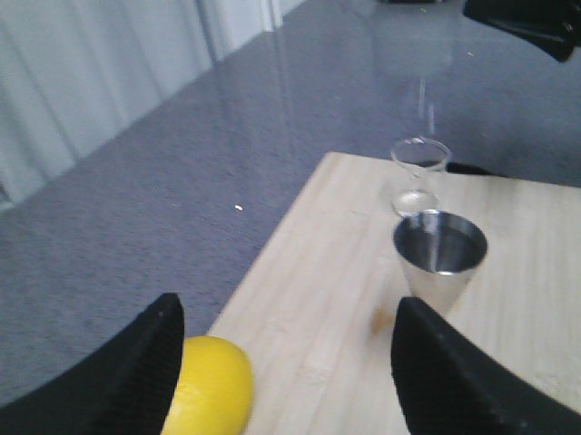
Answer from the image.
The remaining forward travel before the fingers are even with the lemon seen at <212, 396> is 0.09 metres.
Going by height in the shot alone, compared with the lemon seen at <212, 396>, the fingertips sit higher.
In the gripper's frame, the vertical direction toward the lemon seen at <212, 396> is down.
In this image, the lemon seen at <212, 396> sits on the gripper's left.
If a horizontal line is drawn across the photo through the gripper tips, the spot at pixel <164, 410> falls below it.
